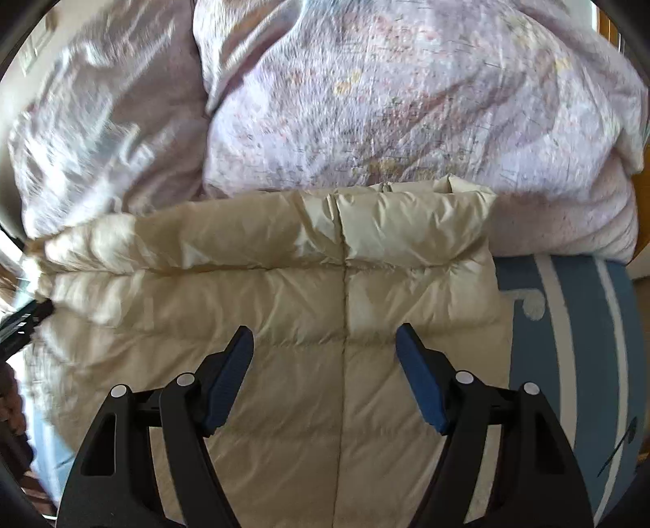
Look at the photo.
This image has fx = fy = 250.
Question: Looking at this photo, what's the depth of the surface at (233, 177)? Measure in cm. Roughly is fine. Use a full sentence.
Answer: The range from the camera to the surface at (233, 177) is 22 cm.

Question: which is nearer, the surface at (219, 147) or the surface at (358, 69)
Use a full sentence.
Answer: When the surface at (219, 147) and the surface at (358, 69) are compared by distance to the camera, the closer is the surface at (358, 69).

Question: Estimate the camera's range to the surface at (163, 184). Measure in cm. Roughly is fine. Use a full sentence.
Answer: Along the camera's viewing axis, the surface at (163, 184) is 23 cm out.

Question: What's the depth of the surface at (458, 135) in this frame? Measure in cm. Roughly is fine. Use a full sentence.
Answer: From the viewpoint of this photo, the surface at (458, 135) is 17 cm away.

